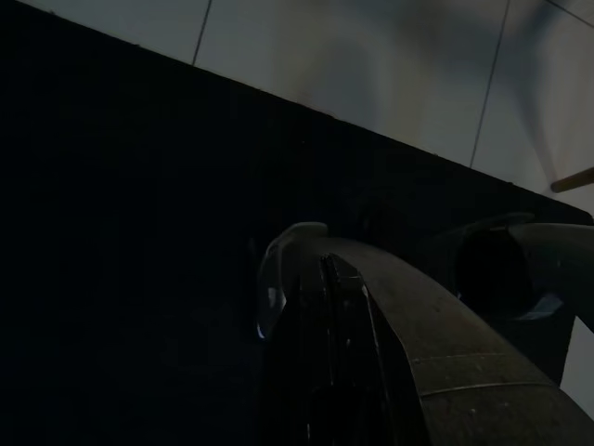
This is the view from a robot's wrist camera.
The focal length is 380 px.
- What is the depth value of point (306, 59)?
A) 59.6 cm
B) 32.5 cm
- A
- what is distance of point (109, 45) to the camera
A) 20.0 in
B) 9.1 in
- A
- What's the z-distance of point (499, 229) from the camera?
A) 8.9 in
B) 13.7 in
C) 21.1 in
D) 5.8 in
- B
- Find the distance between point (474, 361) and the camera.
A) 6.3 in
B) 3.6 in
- B
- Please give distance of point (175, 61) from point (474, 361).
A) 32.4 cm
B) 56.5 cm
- B
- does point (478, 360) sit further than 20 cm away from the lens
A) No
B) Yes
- A
